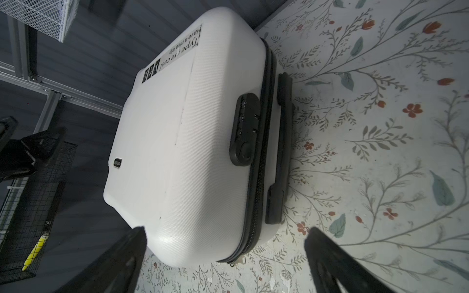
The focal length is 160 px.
1. From which side of the photo should a sideways-moving cover start so that the luggage stays visible longer than the black handle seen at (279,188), left or right?
right
2. Would a rightward sideways sweep of the gripper, in the camera's view, be the direction that could clip the black handle?
yes
